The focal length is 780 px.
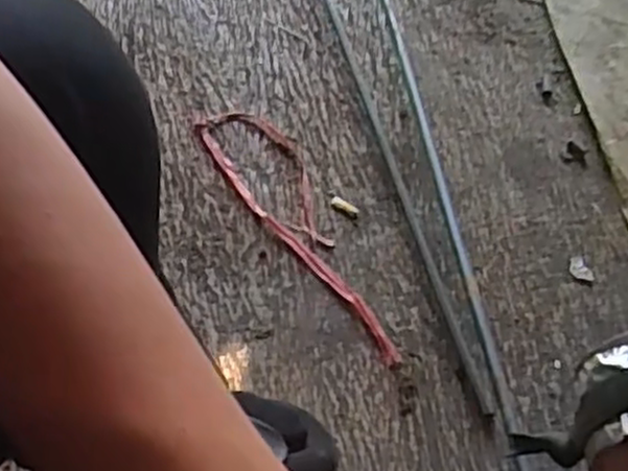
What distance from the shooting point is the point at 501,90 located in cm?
96.0

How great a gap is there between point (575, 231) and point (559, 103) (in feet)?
0.605

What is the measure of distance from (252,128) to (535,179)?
12.60 inches

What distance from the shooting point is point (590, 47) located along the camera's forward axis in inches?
39.66

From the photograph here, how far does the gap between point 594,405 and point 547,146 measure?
21.51 inches

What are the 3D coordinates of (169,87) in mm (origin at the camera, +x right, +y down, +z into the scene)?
(-169, -172, 913)

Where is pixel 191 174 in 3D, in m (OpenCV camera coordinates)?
(-0.133, -0.065, 0.843)

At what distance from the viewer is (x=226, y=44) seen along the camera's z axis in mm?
956

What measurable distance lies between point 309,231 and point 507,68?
35.3 cm

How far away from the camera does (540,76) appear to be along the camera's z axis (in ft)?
3.192

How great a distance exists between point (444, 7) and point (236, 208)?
1.381 feet

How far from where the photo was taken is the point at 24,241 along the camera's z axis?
183 millimetres

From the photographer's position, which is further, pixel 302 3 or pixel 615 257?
pixel 302 3

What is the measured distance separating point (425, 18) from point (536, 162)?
0.255m

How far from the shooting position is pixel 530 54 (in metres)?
0.994

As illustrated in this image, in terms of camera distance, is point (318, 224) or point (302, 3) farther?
point (302, 3)

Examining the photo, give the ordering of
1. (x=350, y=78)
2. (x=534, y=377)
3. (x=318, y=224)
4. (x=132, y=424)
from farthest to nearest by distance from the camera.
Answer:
(x=350, y=78), (x=318, y=224), (x=534, y=377), (x=132, y=424)

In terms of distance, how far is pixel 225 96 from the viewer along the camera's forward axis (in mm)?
916

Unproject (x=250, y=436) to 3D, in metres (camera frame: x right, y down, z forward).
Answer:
(-0.017, 0.055, 0.208)

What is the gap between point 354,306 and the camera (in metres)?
0.769

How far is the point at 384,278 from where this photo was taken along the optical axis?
31.17 inches

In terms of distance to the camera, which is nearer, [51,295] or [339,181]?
[51,295]

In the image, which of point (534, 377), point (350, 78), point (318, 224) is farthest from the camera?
point (350, 78)
